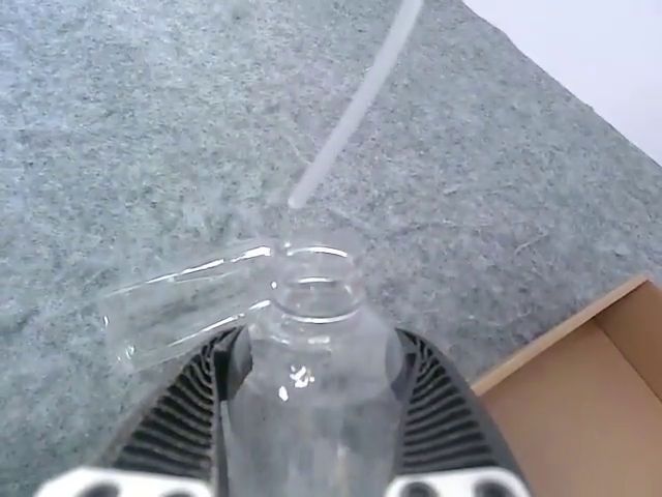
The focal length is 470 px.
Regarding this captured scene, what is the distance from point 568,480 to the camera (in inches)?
9.17

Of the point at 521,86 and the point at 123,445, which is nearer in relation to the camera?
the point at 123,445

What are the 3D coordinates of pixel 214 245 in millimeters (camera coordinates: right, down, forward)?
(-69, -2, 257)

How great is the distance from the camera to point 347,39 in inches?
13.48

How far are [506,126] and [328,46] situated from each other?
0.462ft

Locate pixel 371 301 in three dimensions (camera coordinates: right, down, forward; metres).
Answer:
(0.018, 0.029, 0.257)

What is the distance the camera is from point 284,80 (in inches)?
12.26

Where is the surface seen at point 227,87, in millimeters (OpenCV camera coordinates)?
(-72, -104, 299)

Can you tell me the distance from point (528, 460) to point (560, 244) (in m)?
0.133

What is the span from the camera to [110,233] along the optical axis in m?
0.253

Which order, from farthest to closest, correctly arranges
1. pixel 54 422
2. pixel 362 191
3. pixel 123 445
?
pixel 362 191
pixel 54 422
pixel 123 445

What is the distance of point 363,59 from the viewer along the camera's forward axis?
0.339 m

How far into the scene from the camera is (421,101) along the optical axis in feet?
1.096

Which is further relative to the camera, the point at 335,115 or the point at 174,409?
the point at 335,115

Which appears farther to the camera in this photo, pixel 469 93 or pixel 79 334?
pixel 469 93

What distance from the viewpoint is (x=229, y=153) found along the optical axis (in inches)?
11.07

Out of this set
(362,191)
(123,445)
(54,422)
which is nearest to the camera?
(123,445)

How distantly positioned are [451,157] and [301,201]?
111 millimetres

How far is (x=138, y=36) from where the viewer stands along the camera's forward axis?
0.307 meters

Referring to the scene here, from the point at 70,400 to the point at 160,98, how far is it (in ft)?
0.586

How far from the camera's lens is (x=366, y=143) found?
30.9 centimetres

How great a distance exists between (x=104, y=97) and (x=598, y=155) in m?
0.337

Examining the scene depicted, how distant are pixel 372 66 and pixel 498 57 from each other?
0.354 feet
